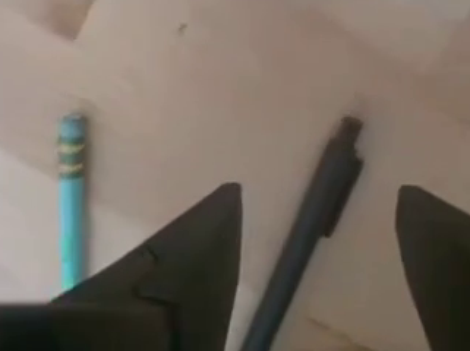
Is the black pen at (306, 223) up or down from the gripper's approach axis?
down
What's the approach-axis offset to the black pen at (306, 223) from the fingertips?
3.5 cm
